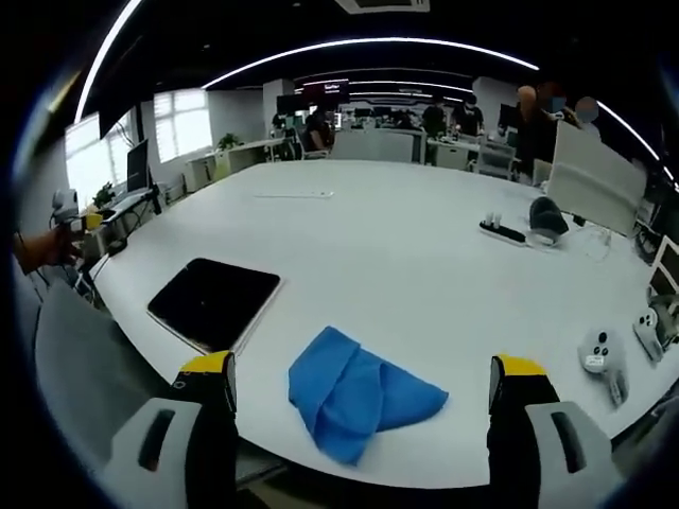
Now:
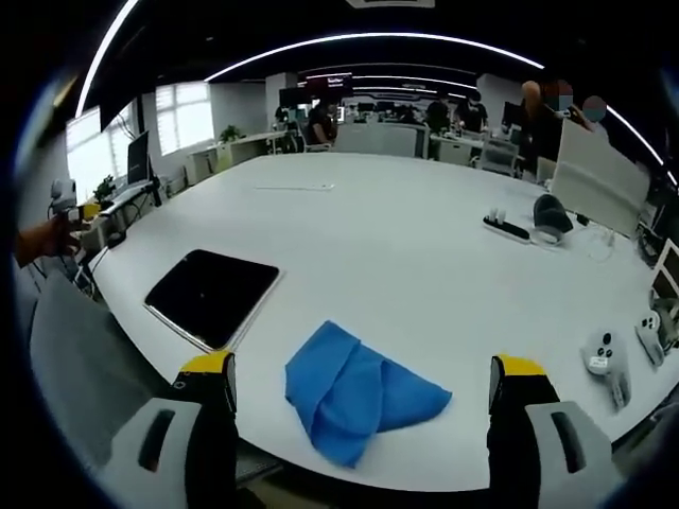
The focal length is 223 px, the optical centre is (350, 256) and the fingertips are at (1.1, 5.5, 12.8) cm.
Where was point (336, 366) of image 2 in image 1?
[336, 369]
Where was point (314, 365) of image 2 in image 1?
[316, 368]
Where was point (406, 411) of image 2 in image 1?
[405, 412]
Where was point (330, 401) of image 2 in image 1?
[332, 403]
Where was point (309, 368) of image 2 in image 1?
[311, 372]
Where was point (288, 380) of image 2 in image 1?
[290, 383]
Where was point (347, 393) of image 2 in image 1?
[348, 395]
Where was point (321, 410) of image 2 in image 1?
[324, 412]
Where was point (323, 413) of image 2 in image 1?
[325, 413]
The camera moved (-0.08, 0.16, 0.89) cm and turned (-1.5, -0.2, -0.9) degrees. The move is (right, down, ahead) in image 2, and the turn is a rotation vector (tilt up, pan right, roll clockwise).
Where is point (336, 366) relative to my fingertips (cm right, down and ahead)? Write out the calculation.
Same point in image 1: (336, 369)
Lens distortion: small
With the camera's turn undone = (336, 369) rotated by (1.5, 0.2, 0.9) degrees = (335, 362)
Parallax in y = 362 - 366 = -4 px, too small to triangulate
Depth by eye ≈ 18.6 cm
Right of the camera ≈ -1.3 cm
Down from the camera ≈ 10.0 cm
From the fingertips = (right, down, depth) - fingertips = (-1.3, 10.0, 18.6) - (1.1, 5.5, 12.8) = (-2.4, 4.5, 5.8) cm
Is that point where the fingertips would close? no
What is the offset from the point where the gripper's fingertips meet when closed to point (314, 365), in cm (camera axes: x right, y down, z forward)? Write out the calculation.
Same point in image 1: (316, 368)
Lens distortion: small
With the camera's turn undone = (316, 368) rotated by (1.5, 0.2, 0.9) degrees = (316, 360)
Parallax in y = 360 - 365 = -5 px, too small to triangulate
Depth by eye ≈ 18.5 cm
Right of the camera ≈ -3.3 cm
Down from the camera ≈ 10.0 cm
From the fingertips = (right, down, depth) - fingertips = (-3.3, 10.0, 18.5) - (1.1, 5.5, 12.8) = (-4.4, 4.5, 5.7) cm
Is that point where the fingertips would close? no
